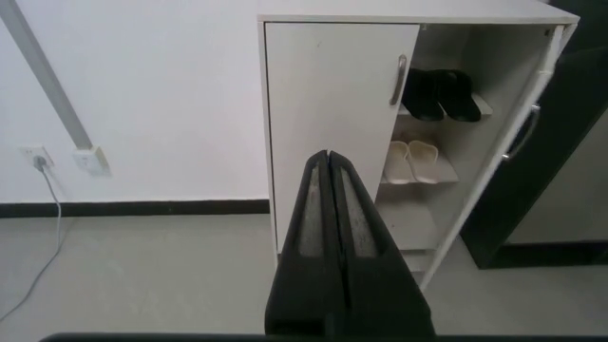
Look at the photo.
From where the picture was taken, point (25, 239) is about 0.97 metres away.
The range from the camera to point (376, 34) is 0.45 metres.
In this photo, of point (464, 206) and point (597, 219), the one closer to the camera is point (464, 206).
